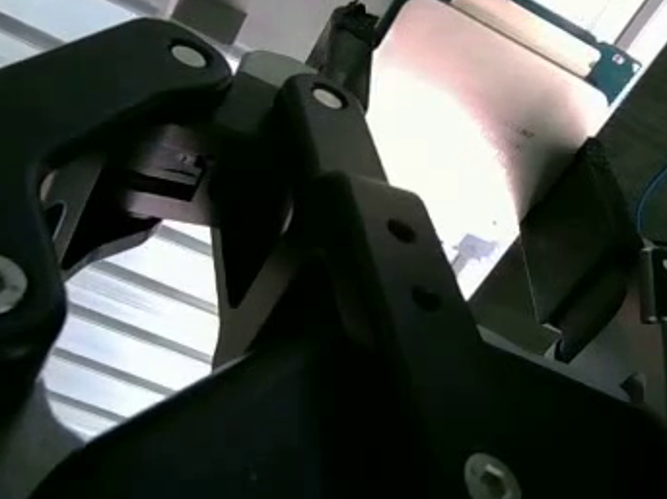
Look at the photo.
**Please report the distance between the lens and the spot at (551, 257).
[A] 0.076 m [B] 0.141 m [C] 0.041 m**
B

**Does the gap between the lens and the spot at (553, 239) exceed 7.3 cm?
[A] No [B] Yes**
B

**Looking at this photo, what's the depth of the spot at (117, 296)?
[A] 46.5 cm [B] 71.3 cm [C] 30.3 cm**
A

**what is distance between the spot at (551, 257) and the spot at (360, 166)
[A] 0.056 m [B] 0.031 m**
A

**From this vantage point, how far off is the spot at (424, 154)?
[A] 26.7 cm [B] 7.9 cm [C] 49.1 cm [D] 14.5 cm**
D

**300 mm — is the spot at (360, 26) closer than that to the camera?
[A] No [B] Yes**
B

